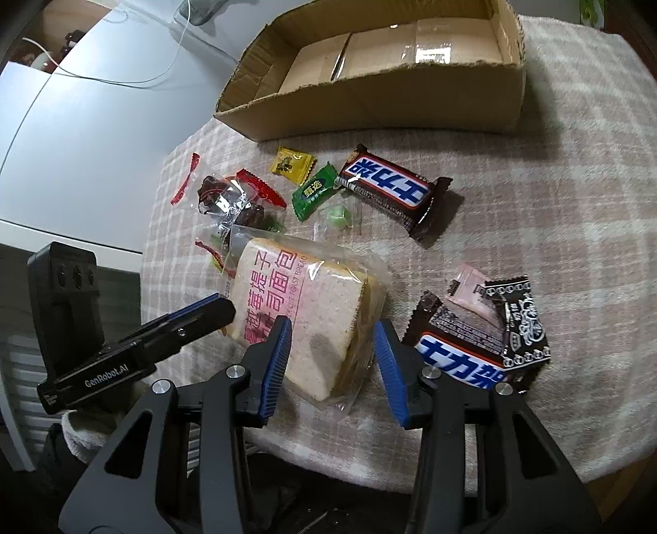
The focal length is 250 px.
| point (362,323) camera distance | 0.126 meters |
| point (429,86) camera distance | 0.105 meters |
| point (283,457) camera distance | 0.163 meters |
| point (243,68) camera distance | 0.208 meters |
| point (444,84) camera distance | 0.099 meters |
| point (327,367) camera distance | 0.125 meters |
